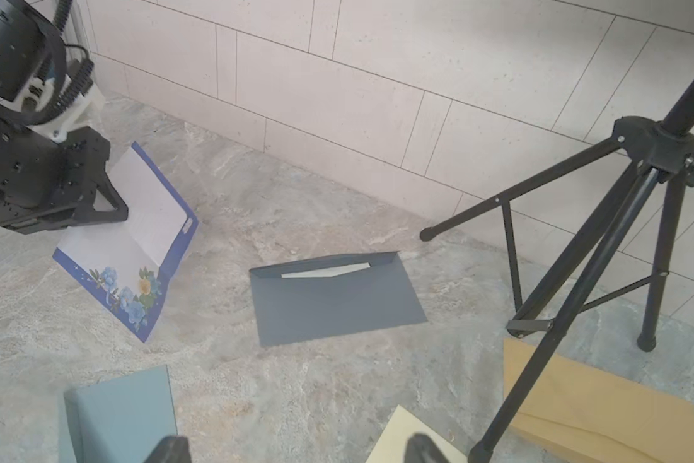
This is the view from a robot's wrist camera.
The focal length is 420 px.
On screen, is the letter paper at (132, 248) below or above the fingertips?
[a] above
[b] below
a
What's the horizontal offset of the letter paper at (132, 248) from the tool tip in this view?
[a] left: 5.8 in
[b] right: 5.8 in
a
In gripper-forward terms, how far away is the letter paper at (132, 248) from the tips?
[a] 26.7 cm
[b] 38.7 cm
a
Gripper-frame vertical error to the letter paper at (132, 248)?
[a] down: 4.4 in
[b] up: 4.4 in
a
